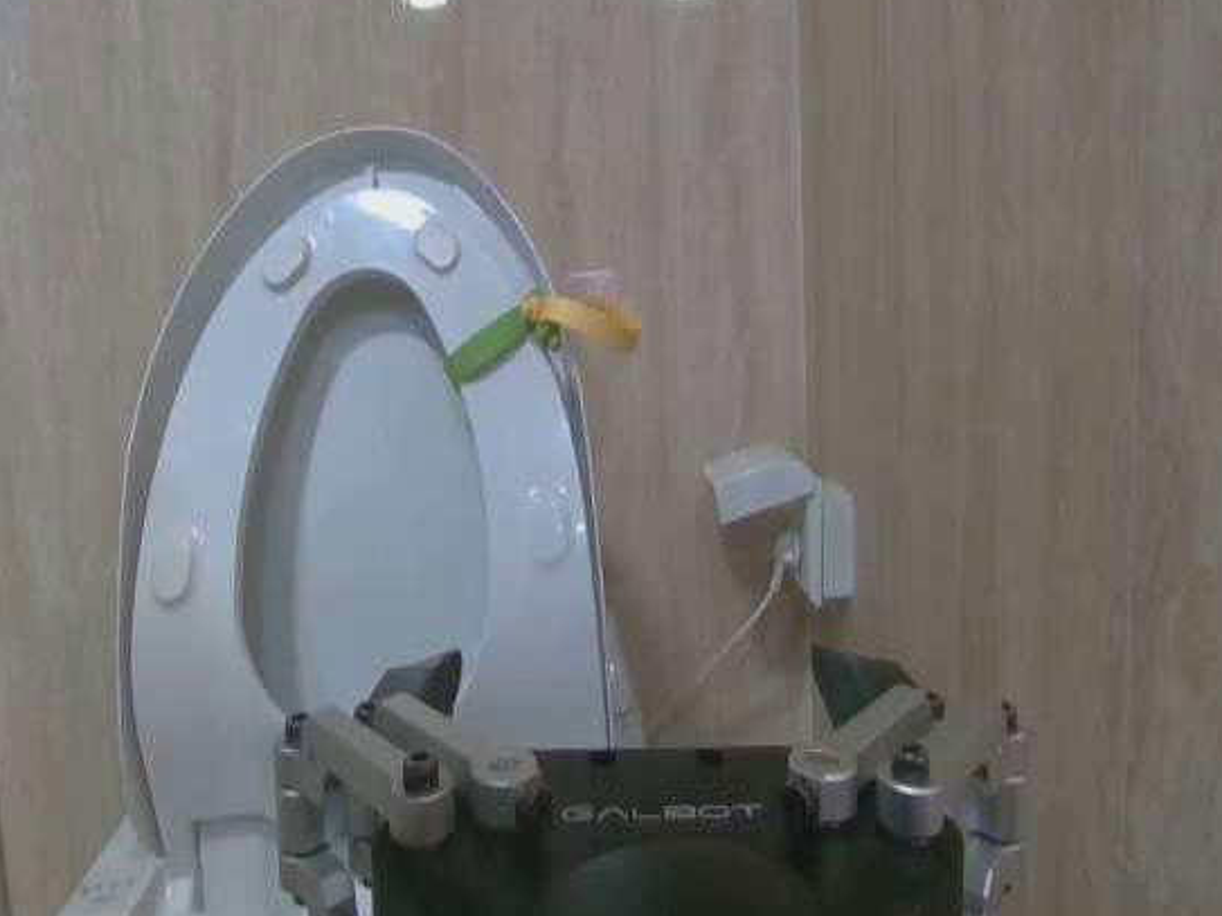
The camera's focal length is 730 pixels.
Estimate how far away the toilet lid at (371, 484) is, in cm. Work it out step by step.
Real size ~ 36.5 cm
Edge pixels: (125, 503), (588, 469)
Size in the image = sqrt((588 - 125)**2 + (503 - 469)**2) = 464 px
Depth = focal length * real size / size in the image = 730 * 36.5 / 464 = 57.4 cm
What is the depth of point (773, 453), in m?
0.88
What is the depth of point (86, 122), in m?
0.85
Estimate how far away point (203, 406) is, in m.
0.59
